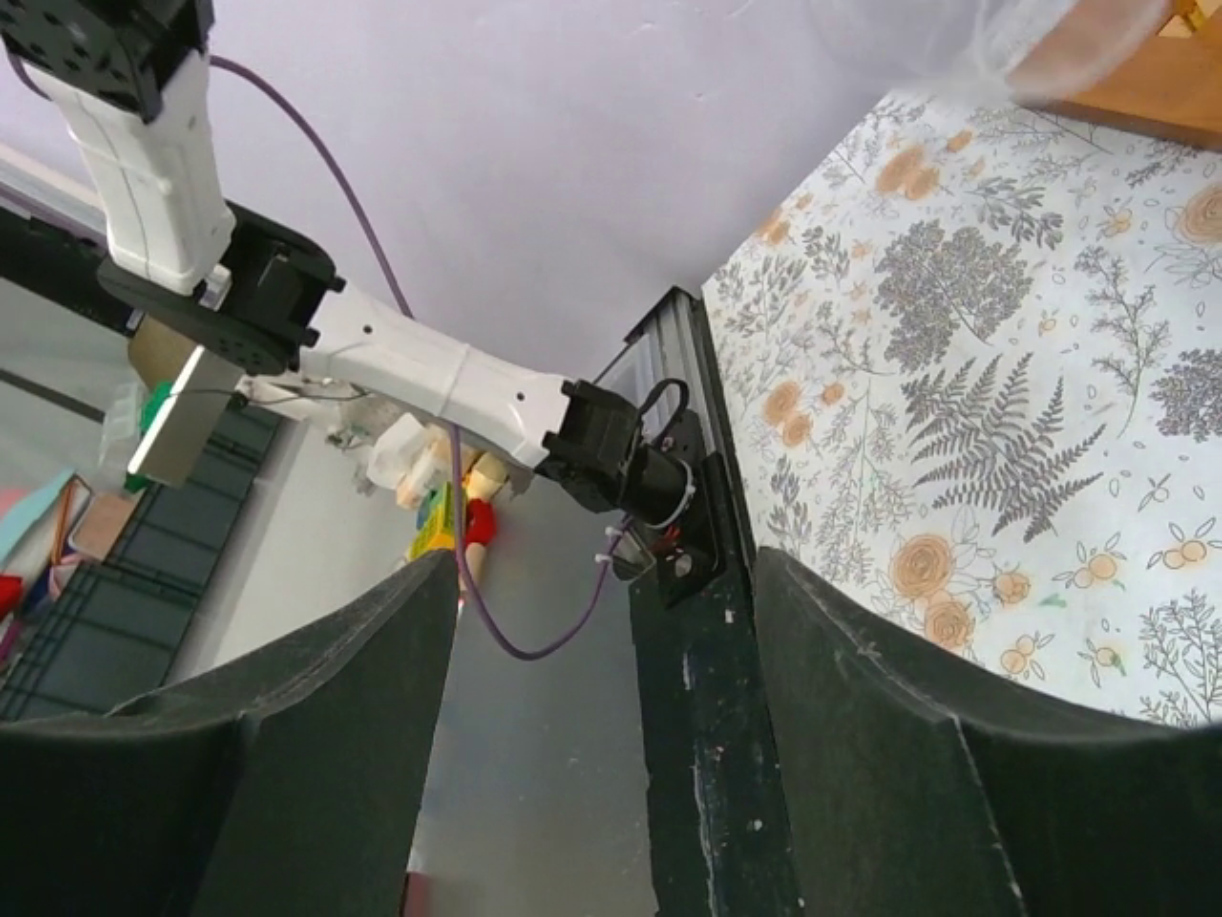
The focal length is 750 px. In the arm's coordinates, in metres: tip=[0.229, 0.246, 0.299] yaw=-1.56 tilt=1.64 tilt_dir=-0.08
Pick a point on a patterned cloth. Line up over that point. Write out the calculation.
Patterned cloth: pixel (969, 329)
Going straight down, the gripper lands at: (1209, 877)
Gap right in the image: about 0.028 m, after correcting for the viewing angle (in raw pixels, the point is left of the landing spot)
Gap up in the image: about 0.318 m
Image right, in the arm's axes = (cos(yaw), sin(yaw)) = (cos(-1.56), sin(-1.56)) = (0.011, -1.000)
Image up, in the arm's axes = (-sin(yaw), cos(yaw)) = (1.000, 0.011)
Move = gap right * image right + gap up * image up = 0.028 * (0.011, -1.000) + 0.318 * (1.000, 0.011) = (0.318, -0.025) m
New position = tip + move = (0.229, 0.246) + (0.318, -0.025) = (0.547, 0.221) m
Length of the move = sqrt(0.318^2 + (-0.025)^2) = 0.319 m
Lined up before moving (within 0.02 m)? 0.319 >= 0.02, so no
